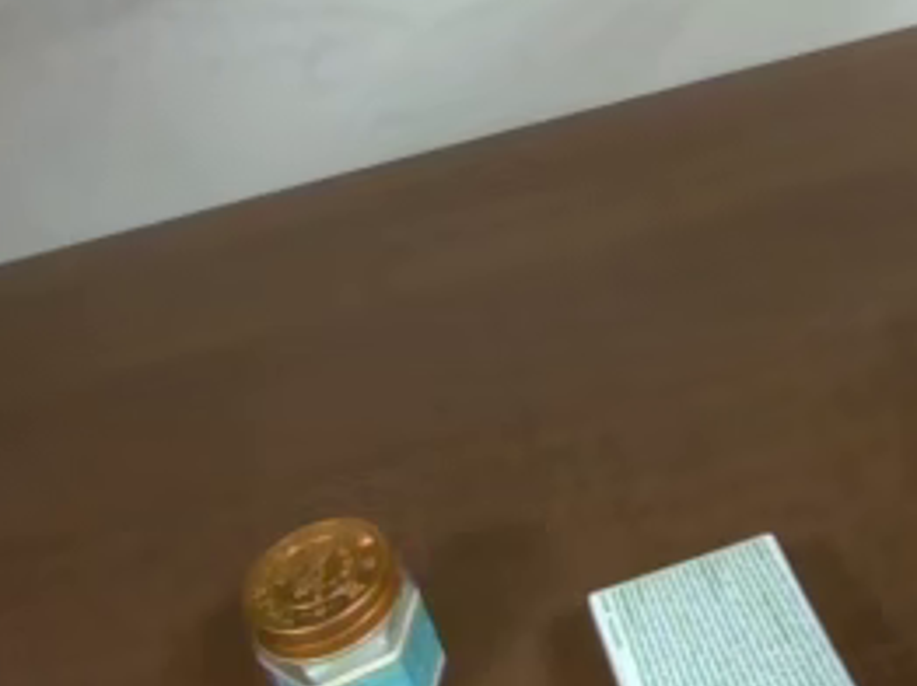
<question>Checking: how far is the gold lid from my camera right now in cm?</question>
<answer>The range from the camera to the gold lid is 28.4 centimetres.</answer>
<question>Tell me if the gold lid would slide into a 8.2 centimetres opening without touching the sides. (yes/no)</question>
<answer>Yes</answer>
